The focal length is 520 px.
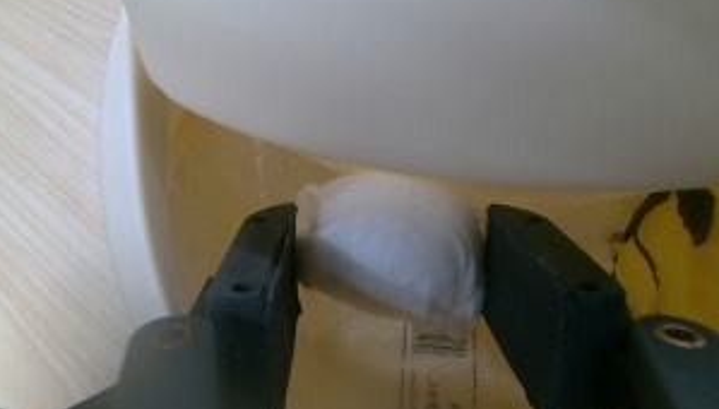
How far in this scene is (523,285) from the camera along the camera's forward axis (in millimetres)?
84

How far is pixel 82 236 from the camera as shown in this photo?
10.49 inches

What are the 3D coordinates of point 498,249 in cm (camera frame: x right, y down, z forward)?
(2.5, 0.8, 9.4)

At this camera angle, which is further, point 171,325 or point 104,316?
point 104,316

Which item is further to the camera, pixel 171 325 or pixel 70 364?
pixel 70 364

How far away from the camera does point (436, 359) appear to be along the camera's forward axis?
0.210 meters

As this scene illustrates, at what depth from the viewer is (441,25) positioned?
58 mm

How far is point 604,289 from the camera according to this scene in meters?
0.072

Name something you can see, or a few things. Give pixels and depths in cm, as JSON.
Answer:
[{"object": "lid", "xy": [486, 34], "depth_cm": 5.8}, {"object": "white crumpled wad", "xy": [390, 263], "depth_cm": 9.2}, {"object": "yellow liner", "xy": [354, 347], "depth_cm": 21.4}]

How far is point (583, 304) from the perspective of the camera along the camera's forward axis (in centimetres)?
7.1

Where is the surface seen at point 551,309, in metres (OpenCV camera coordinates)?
(0.027, 0.015, 0.074)

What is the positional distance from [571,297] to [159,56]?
66mm

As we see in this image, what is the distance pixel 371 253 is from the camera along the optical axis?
0.304 feet

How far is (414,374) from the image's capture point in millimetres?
207

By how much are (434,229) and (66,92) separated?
313 millimetres

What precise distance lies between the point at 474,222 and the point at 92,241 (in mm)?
228

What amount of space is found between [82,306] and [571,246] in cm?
23.5

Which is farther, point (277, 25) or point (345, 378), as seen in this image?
point (345, 378)
